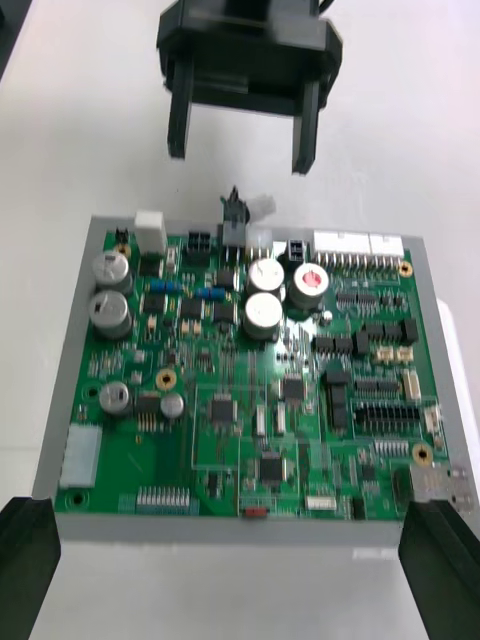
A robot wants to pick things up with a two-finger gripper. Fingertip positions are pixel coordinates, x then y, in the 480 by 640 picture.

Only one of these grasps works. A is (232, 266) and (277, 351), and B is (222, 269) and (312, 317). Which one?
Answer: A

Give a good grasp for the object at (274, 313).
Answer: [[232, 270], [292, 339]]

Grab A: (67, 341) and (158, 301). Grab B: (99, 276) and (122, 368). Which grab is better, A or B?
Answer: A

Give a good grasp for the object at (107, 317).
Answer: [[72, 333], [152, 306]]

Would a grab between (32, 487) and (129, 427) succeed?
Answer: No

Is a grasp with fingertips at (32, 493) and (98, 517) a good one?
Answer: No

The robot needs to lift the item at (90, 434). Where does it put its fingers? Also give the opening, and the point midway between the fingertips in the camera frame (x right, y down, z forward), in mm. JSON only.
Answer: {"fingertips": [[40, 453], [125, 457]], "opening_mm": 36, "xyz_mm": [-64, 57, 166]}

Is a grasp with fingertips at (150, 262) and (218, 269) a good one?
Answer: No

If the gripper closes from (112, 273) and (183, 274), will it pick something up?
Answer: No

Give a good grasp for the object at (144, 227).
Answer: [[118, 238], [186, 242]]

